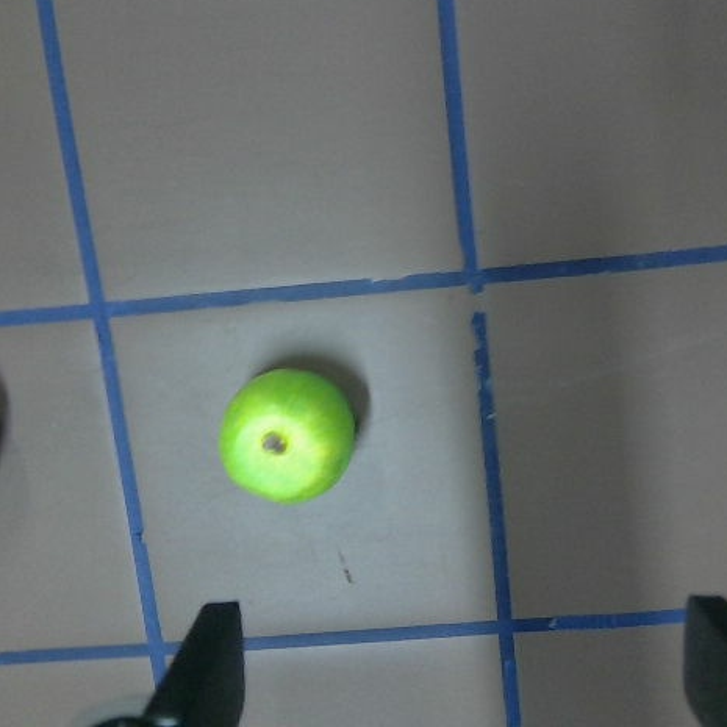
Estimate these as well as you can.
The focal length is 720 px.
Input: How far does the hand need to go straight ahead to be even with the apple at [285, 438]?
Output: 243 millimeters
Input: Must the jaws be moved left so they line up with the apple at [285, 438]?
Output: yep
